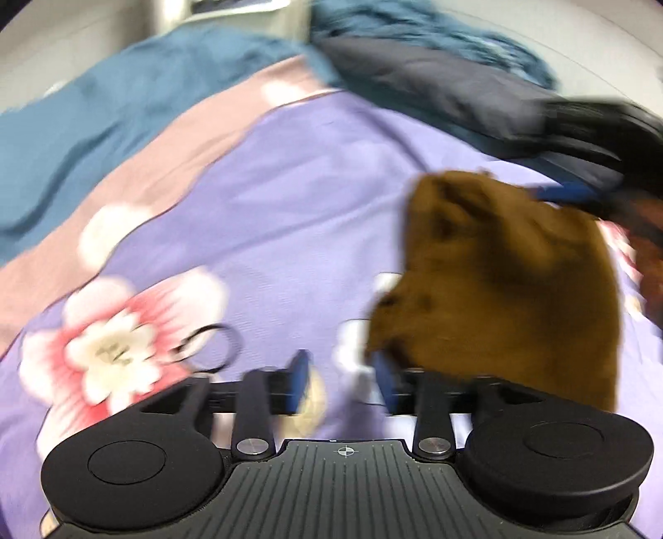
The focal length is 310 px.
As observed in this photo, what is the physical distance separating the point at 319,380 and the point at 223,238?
133 millimetres

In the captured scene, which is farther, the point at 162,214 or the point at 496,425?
the point at 162,214

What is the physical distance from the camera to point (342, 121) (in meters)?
0.365

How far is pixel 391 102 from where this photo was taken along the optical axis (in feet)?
2.804

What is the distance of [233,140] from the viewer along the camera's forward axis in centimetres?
30.2

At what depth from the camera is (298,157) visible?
0.302 meters

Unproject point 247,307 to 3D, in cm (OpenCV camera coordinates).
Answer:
(-6.4, 1.8, 19.8)

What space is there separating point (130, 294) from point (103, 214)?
10.1 centimetres

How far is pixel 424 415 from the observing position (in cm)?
7.4

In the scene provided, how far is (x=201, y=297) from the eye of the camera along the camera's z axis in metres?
0.193

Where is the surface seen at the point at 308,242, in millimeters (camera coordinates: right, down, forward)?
(-27, -30, 239)

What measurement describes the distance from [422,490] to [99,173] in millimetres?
340

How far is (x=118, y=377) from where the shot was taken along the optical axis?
144 mm

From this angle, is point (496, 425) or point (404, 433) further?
point (404, 433)

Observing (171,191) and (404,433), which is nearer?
(404,433)

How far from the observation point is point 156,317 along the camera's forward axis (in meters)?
0.175

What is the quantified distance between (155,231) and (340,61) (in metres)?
0.984
